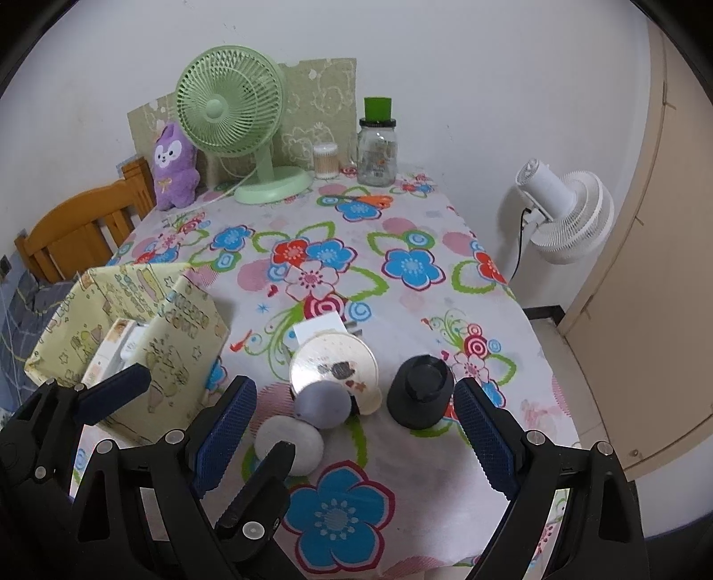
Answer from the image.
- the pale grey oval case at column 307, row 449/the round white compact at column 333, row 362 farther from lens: the round white compact
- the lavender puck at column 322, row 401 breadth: 0.04 m
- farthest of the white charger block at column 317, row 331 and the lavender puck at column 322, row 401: the white charger block
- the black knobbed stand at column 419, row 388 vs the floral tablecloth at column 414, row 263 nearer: the black knobbed stand
